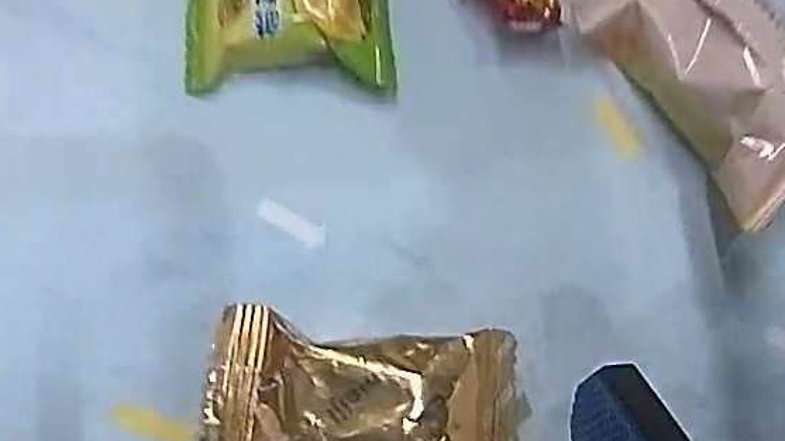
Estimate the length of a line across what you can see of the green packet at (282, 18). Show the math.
Actual span ~ 4.2 cm
Edge pixels: (186, 18), (389, 18)
Apparent span = 389 - 186 = 203 px
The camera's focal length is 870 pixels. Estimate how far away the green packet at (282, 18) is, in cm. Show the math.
Distance = focal length * actual span / apparent span = 870 * 4.2 / 203 = 18.0 cm
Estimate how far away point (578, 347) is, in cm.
15.9
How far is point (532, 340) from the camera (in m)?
0.16
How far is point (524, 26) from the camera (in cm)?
17.2
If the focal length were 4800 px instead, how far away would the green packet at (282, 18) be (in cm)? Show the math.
Distance = focal length * actual span / apparent span = 4800 * 4.2 / 203 = 99.3 cm
